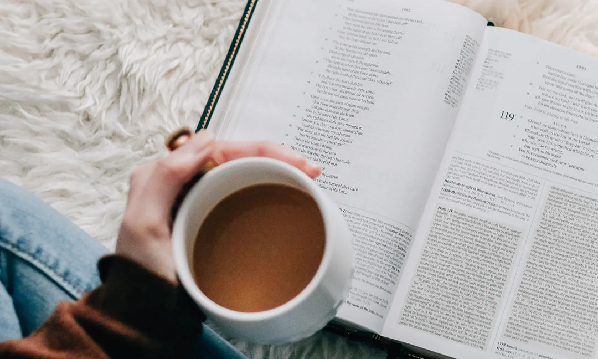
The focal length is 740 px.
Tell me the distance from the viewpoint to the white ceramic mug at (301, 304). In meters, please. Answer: About 0.363 meters.
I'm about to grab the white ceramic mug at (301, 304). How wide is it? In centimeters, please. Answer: About 8.6 centimeters.
